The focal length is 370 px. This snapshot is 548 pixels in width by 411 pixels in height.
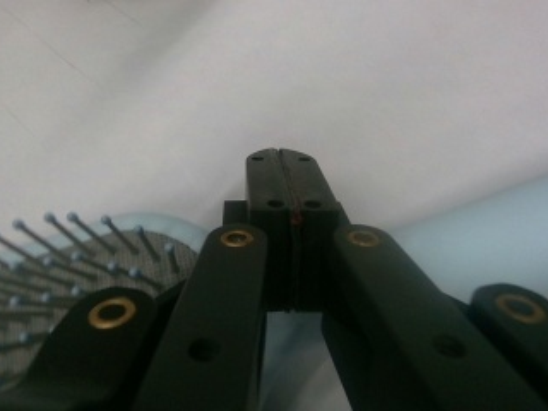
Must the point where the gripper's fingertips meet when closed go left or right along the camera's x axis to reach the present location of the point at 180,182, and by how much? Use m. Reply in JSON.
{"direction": "left", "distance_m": 0.032}

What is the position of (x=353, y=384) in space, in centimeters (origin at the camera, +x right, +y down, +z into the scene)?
(1.5, 3.4, 7.2)

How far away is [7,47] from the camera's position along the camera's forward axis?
0.15 meters

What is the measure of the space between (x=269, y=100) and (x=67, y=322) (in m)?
0.10

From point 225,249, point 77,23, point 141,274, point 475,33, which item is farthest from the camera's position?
point 77,23

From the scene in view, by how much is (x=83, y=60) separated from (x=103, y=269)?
91mm

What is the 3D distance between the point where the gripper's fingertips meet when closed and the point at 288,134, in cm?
2.6

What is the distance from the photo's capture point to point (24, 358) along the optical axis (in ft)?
0.33

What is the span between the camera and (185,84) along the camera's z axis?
0.445ft

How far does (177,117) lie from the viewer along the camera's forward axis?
0.434ft

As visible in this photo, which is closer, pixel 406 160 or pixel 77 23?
pixel 406 160

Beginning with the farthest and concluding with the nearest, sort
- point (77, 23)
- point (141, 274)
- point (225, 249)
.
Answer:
point (77, 23)
point (141, 274)
point (225, 249)

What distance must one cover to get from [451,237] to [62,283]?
0.12m

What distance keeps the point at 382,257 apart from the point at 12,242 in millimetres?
125

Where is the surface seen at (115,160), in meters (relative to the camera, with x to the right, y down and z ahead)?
(-0.057, -0.016, 0.131)

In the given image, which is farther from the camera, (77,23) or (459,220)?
(77,23)

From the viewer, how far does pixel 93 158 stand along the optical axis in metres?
0.13

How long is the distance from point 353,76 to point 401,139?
0.092 feet

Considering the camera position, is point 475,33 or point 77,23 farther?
point 77,23

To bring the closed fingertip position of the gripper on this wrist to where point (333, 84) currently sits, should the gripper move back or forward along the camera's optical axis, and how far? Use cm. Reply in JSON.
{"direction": "forward", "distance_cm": 2.0}

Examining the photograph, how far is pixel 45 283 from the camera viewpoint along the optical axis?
0.11 m

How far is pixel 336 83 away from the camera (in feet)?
0.42

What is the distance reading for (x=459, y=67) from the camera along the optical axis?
0.12 meters

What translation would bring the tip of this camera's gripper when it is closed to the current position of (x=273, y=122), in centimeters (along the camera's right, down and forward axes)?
(-0.1, -2.4, 1.8)

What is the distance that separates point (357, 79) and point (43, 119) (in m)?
0.12

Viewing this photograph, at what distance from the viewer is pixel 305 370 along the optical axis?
0.10 m

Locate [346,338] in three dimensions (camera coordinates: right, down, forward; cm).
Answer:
(1.4, 2.6, 7.3)
